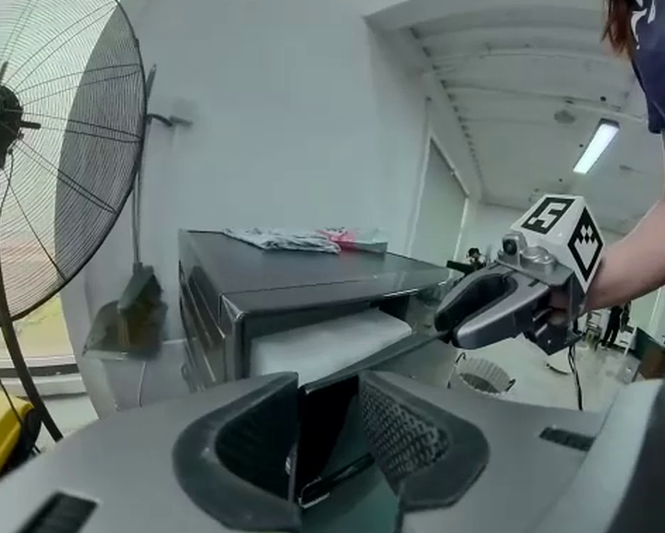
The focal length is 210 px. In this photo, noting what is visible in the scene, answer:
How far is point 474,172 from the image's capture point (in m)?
3.902

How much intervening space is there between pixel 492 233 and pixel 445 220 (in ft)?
7.104

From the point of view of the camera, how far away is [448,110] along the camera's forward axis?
7.155 feet

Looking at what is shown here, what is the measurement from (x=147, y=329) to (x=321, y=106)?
4.065 feet

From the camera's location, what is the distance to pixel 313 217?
1135 millimetres

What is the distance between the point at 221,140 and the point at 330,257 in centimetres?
67.9

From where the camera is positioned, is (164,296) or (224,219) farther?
(224,219)

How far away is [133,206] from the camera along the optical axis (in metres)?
0.489

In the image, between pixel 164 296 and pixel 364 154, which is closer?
pixel 164 296

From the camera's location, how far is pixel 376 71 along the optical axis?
3.950 ft

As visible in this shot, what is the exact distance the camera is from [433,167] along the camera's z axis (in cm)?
263.7

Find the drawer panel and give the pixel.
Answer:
(327,403)

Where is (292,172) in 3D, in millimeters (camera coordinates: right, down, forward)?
(-191, -451, 964)

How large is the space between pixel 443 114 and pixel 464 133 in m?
0.890

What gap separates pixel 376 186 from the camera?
1522 mm

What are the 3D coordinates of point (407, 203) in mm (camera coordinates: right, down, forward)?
(742, -618, 1994)

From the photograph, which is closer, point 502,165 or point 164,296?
point 164,296

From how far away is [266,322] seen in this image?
0.154 meters
